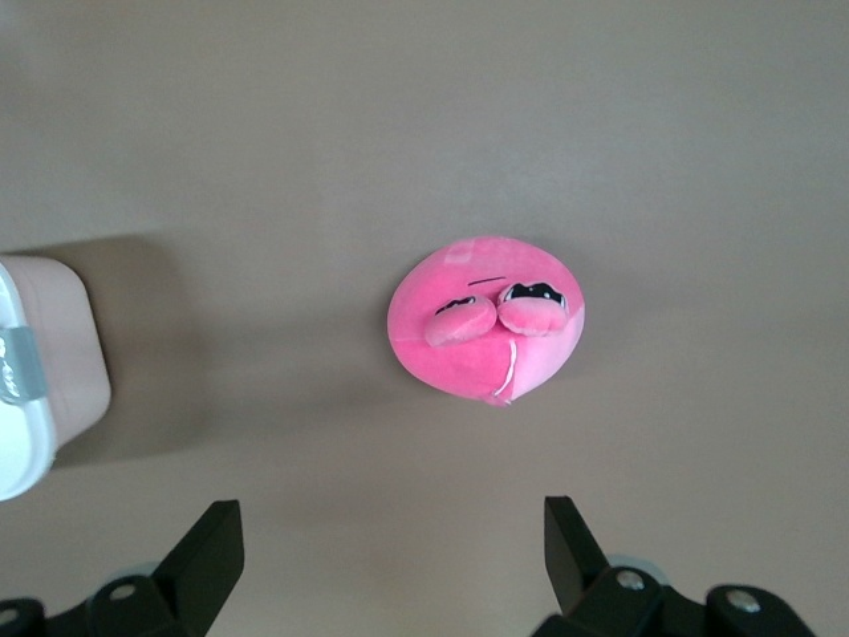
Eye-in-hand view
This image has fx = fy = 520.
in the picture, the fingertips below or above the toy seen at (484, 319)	below
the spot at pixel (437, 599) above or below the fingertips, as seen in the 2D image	below
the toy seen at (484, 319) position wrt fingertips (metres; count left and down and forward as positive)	(-0.06, -0.03, 0.24)
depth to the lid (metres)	0.45
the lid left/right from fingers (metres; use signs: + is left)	0.34
